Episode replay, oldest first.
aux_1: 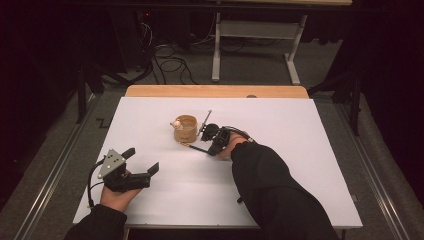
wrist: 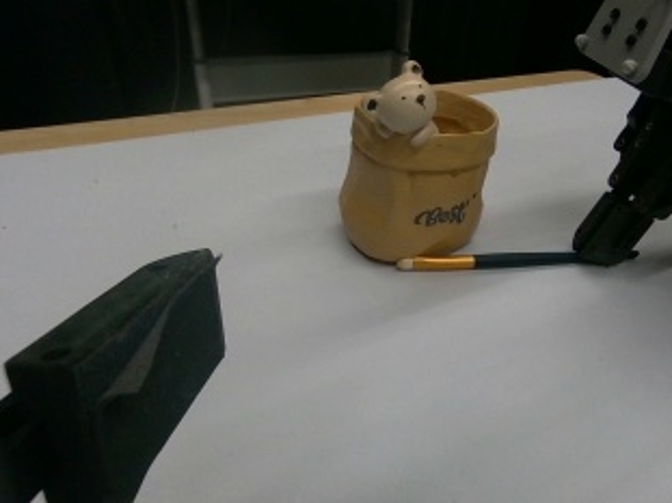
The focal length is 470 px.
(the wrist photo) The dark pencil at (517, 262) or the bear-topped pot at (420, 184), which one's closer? the bear-topped pot
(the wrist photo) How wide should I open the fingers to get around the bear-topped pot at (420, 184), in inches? ~2.8 inches
